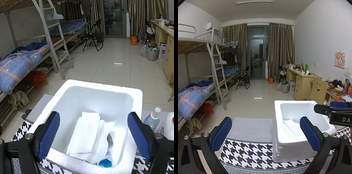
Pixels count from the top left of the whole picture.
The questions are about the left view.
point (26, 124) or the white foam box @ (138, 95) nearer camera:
The white foam box @ (138, 95).
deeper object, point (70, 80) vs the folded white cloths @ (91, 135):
Point (70, 80).
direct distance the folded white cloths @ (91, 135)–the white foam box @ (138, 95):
12.7cm.
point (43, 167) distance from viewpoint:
24.7cm.
